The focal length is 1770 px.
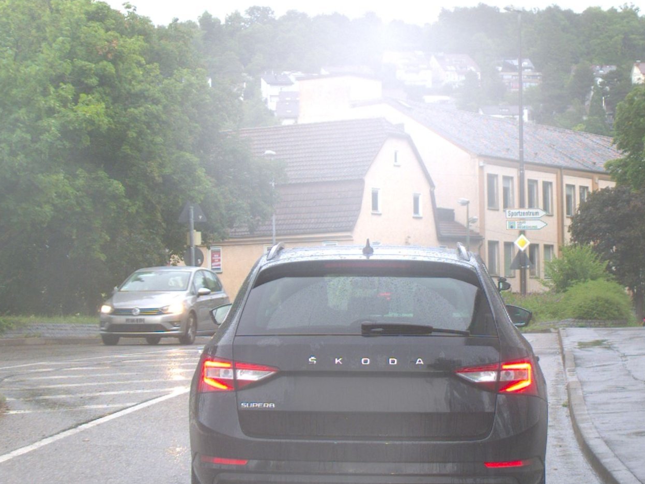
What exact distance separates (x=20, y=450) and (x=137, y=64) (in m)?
30.6

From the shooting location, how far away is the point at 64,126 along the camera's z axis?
33667 millimetres

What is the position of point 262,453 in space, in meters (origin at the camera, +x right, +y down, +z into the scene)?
(-0.26, 0.92, 7.78)

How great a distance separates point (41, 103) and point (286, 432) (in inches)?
1042

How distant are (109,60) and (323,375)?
109ft

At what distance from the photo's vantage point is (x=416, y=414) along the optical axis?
772cm

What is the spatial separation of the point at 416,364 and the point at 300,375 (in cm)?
54

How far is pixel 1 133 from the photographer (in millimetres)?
33345

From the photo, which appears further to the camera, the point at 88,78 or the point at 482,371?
the point at 88,78

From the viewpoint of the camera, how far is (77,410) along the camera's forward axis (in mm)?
16015

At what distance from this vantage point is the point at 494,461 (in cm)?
778

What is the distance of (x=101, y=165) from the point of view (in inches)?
1689

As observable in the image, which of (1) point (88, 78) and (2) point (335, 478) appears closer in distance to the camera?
(2) point (335, 478)

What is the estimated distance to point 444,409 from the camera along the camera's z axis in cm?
765

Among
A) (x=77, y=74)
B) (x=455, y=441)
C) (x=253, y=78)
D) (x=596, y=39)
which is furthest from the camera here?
(x=253, y=78)

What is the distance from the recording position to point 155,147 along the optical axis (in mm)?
45151

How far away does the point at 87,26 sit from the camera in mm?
40755

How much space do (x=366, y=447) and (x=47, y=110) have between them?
26838 millimetres

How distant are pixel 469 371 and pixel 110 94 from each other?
33.2m

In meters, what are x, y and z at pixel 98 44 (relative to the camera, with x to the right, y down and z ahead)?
(-5.17, -4.53, 40.74)

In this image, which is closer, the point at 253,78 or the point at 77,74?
the point at 77,74

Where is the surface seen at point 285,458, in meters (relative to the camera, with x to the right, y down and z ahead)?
(-0.16, 0.94, 7.72)

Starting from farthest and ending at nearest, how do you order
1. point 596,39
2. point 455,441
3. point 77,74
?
point 77,74 → point 596,39 → point 455,441
